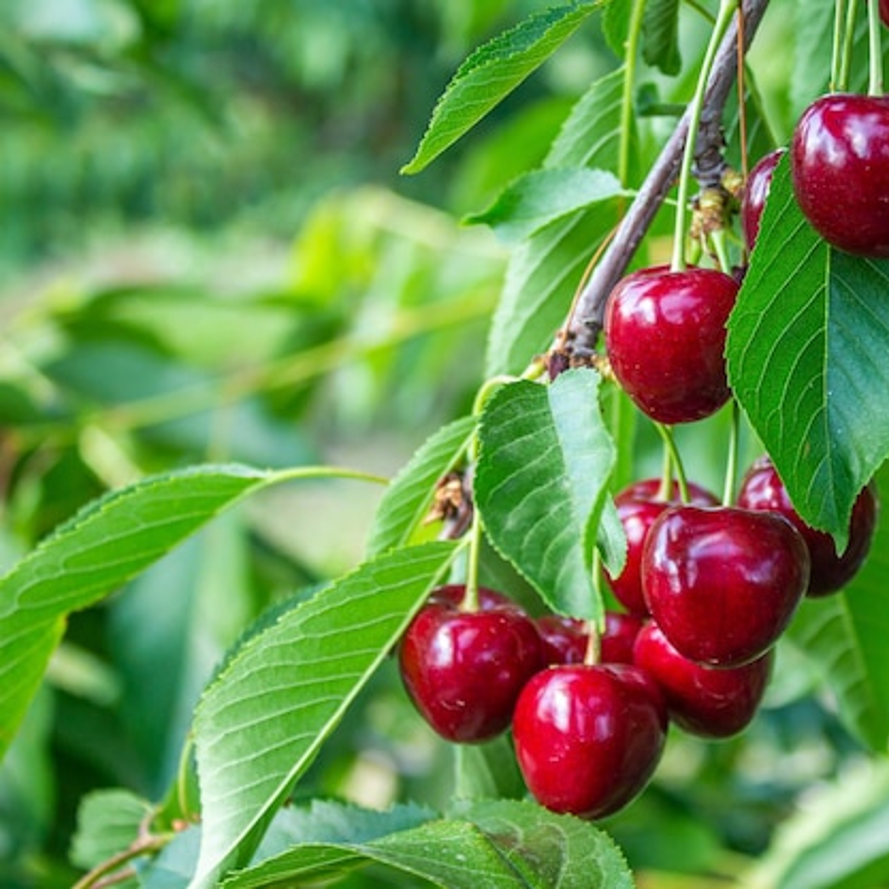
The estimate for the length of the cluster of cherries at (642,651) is 7.7 cm.
